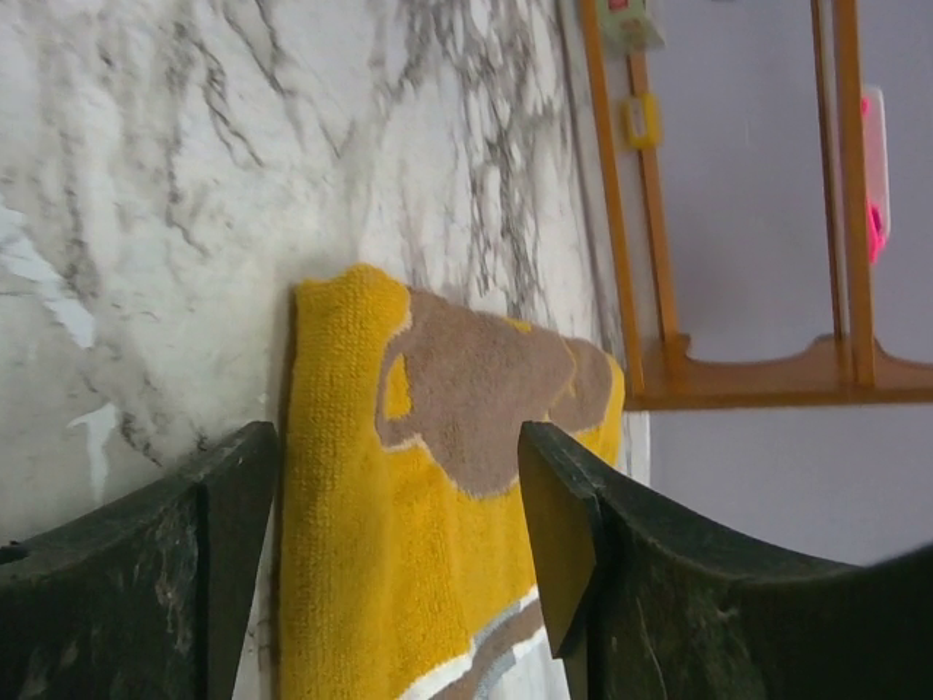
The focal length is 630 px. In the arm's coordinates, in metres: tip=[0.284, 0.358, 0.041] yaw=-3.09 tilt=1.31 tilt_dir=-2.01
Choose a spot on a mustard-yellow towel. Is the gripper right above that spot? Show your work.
Mustard-yellow towel: pixel (422, 375)
Going straight down, the gripper lands at: (347, 433)
Gap right in the image ≈ 0.038 m
Gap up in the image ≈ 0.017 m
Image right, in the arm's axes = (cos(yaw), sin(yaw)) = (cos(-3.09), sin(-3.09)) = (-0.999, -0.052)
Image up, in the arm's axes = (-sin(yaw), cos(yaw)) = (0.052, -0.999)
Move = gap right · image right + gap up · image up = 0.038 · (-0.999, -0.052) + 0.017 · (0.052, -0.999) = (-0.037, -0.019) m
Goal = tip + move = (0.284, 0.358) + (-0.037, -0.019) = (0.247, 0.339) m
Length of the move = √((-0.037)² + (-0.019)²) = 0.042 m
Lined up (within 0.02 m)? 0.042 ≥ 0.02, so no
